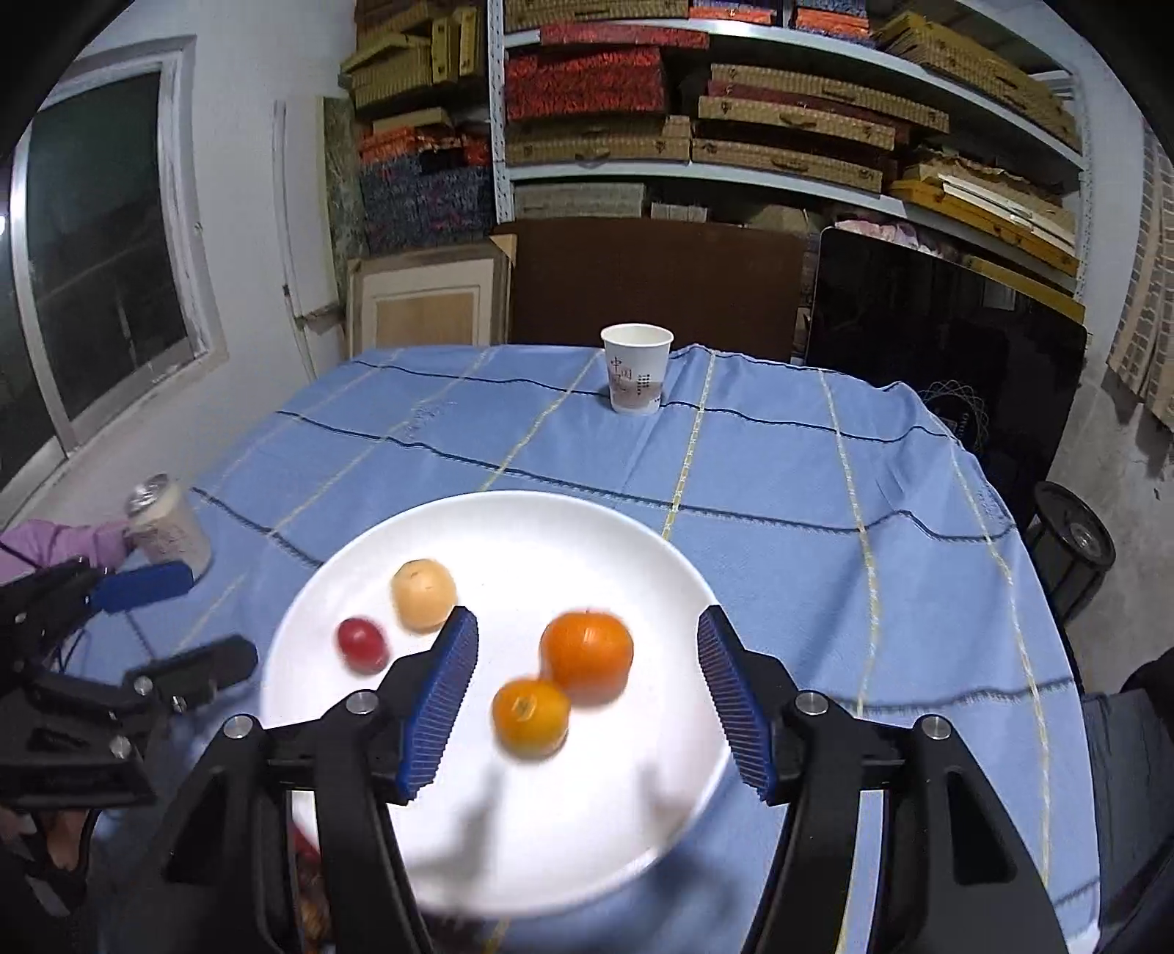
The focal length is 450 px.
### Compared with 3 inches, is the paper cup narrower? True or false?
True

### Vertically in the frame, which direction is the white plate at x=503, y=836 from the paper cup: down or up?
Down

### If the robot picked up the paper cup and carried it to the white plate at x=503, y=836, would that object end up farther from the camera or closer to it than where it started?
Closer

